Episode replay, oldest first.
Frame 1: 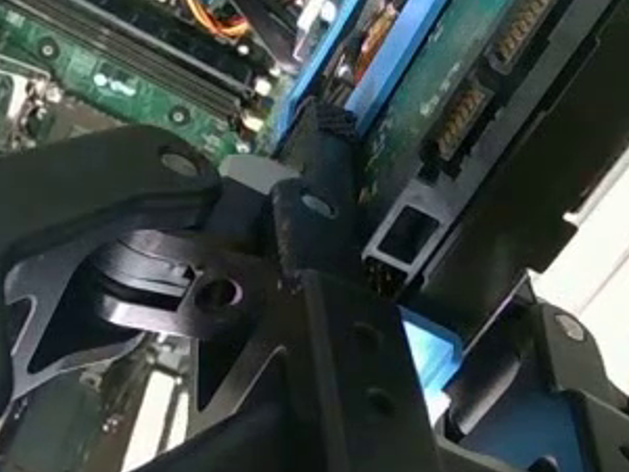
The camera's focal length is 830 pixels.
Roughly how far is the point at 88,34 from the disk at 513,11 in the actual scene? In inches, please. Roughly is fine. 13
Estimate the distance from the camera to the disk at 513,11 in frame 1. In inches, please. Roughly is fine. 5
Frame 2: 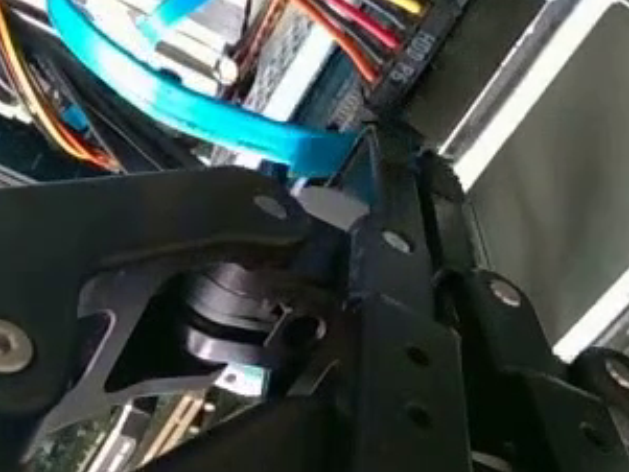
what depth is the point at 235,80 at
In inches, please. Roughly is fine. 9
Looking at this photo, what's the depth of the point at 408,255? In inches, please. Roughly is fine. 5
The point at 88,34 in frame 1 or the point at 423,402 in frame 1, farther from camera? point at 88,34 in frame 1
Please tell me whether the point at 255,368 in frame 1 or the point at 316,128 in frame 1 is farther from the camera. point at 316,128 in frame 1
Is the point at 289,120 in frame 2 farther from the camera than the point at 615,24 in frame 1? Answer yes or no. yes
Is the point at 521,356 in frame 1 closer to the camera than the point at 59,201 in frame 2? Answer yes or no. no
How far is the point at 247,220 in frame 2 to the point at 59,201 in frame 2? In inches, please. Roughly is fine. 1
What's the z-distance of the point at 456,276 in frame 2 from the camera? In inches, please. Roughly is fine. 5
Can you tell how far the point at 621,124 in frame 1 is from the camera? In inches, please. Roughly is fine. 5
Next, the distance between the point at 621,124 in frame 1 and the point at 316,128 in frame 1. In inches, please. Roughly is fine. 2
